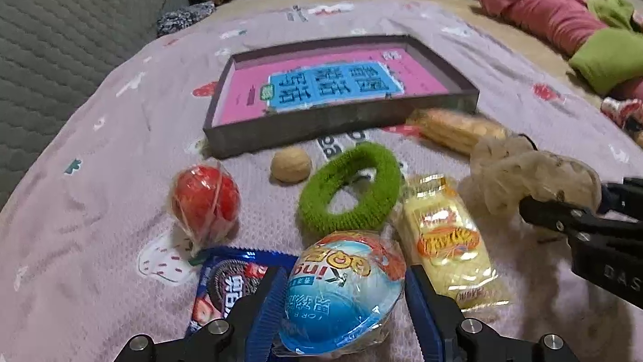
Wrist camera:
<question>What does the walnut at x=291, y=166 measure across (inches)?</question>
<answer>1.4 inches wide.</answer>
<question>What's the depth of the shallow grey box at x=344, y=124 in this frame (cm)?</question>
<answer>Roughly 28.0 centimeters from the viewpoint.</answer>
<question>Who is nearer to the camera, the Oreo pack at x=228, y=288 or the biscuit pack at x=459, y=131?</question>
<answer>The Oreo pack sits closer.</answer>
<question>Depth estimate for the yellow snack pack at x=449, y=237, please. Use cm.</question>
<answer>It's about 15.0 centimeters away.</answer>
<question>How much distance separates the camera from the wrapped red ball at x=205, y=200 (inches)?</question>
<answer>It's roughly 6.2 inches from the lens.</answer>
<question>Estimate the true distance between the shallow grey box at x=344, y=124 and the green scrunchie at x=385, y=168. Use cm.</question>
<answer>approx 11.2 centimeters</answer>
